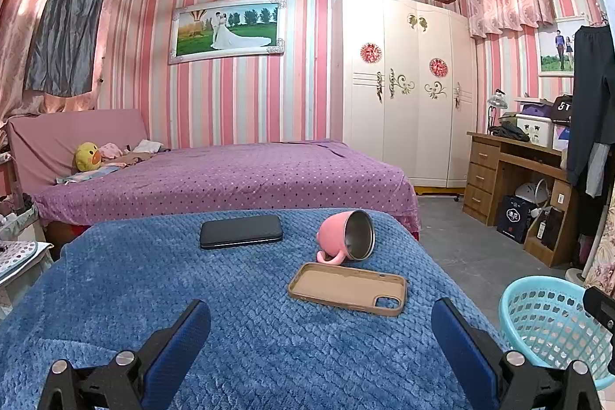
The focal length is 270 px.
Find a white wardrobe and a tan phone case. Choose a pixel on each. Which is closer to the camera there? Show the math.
White wardrobe: at (407, 92), depth ~ 234.6 cm
Tan phone case: at (348, 288), depth ~ 35.3 cm
Compare the depths: 35.3 < 234.6
Closer: tan phone case
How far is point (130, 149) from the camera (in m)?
2.216
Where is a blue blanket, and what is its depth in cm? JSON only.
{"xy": [276, 386], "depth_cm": 21.1}
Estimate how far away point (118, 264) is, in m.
0.376
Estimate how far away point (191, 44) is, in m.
2.327
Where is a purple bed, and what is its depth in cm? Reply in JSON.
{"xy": [232, 180], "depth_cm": 110.6}
